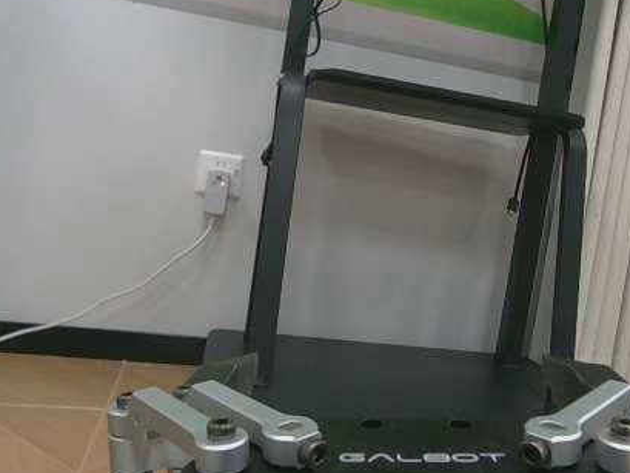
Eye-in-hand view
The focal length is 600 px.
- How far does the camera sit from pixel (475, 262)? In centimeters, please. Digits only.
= 132
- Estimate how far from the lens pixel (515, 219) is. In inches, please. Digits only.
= 52
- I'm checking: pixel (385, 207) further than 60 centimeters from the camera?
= Yes
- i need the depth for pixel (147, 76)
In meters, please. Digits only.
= 1.17
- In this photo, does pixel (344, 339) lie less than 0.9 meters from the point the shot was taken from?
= No
